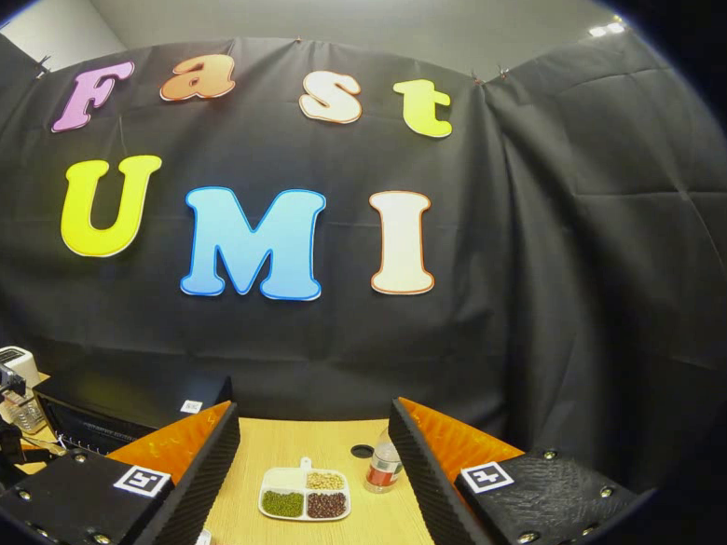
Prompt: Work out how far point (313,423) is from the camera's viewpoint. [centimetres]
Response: approximately 61.1 cm

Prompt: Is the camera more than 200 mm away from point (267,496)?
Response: yes

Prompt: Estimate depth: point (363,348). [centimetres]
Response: approximately 69.9 cm

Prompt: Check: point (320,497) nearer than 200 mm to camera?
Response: no

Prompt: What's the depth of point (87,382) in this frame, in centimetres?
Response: approximately 31.9 cm

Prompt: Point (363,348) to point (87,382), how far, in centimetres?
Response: approximately 61.2 cm

